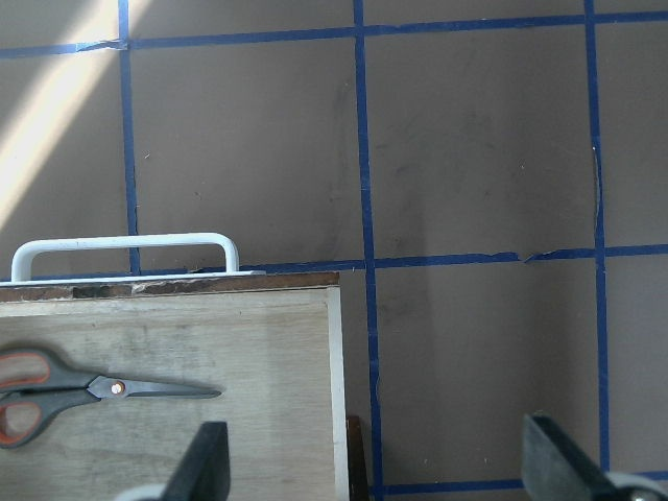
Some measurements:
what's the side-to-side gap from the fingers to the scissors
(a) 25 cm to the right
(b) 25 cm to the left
(b) 25 cm to the left
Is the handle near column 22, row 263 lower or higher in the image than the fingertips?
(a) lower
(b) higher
(b) higher
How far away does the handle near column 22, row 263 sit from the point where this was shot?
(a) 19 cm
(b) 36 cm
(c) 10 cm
(b) 36 cm
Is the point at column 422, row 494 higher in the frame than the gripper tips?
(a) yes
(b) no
(b) no
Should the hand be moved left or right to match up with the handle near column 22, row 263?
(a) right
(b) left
(b) left
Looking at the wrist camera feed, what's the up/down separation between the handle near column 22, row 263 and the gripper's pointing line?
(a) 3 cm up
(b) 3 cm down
(a) 3 cm up
